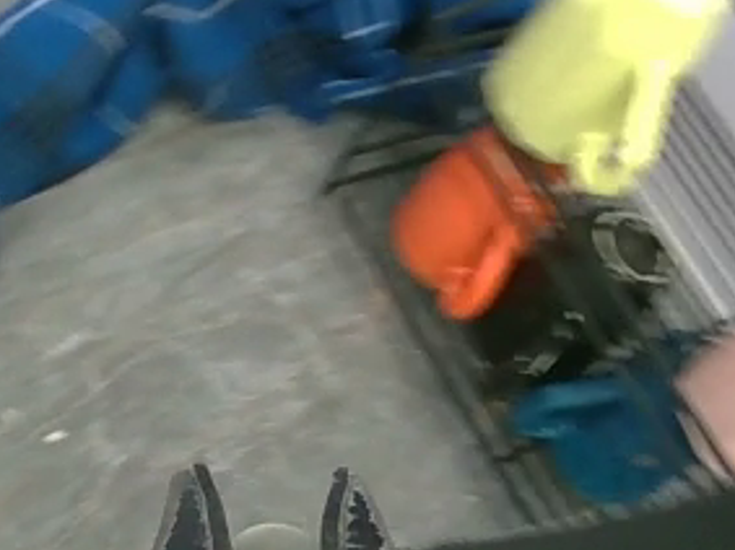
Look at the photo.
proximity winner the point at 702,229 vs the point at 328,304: The point at 328,304.
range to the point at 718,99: 81.1 centimetres.
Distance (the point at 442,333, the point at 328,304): 7.7 centimetres.
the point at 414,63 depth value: 69.3 centimetres.
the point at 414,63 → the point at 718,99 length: 26.5 centimetres.
